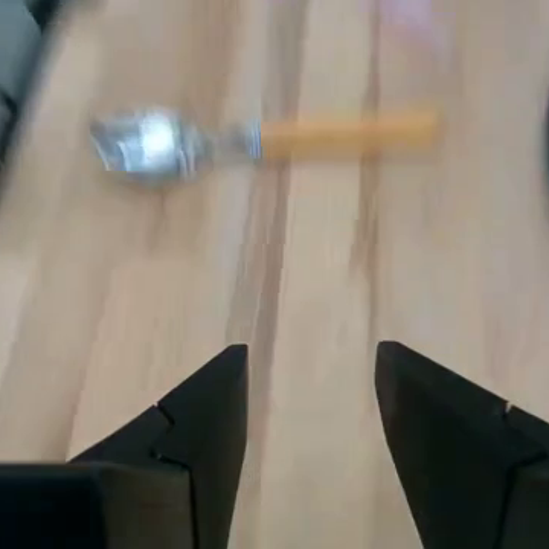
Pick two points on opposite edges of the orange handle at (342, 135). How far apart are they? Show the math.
Physical span ≈ 9.5 cm
Endpoints: (261, 142), (436, 129)
Span in the image = √((436 − 261)² + (142 − 129)²) = 175 px
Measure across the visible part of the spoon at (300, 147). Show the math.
Physical span ≈ 18.1 cm
Endpoints: (95, 147), (424, 147)
Span in the image = 424 − 95 = 329 px
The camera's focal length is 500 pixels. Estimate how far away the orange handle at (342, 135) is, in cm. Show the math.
Depth = focal length × physical span / span in the image = 500 × 9.5 / 175 = 27.1 cm
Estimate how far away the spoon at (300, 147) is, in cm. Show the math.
Depth = focal length × physical span / span in the image = 500 × 18.1 / 329 = 27.5 cm
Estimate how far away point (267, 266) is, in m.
0.251
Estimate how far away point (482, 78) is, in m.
0.271
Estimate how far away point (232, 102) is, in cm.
29.9
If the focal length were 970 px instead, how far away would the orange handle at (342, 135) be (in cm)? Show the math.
Depth = focal length × physical span / span in the image = 970 × 9.5 / 175 = 52.7 cm
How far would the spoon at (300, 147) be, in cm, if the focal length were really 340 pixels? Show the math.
Depth = focal length × physical span / span in the image = 340 × 18.1 / 329 = 18.7 cm
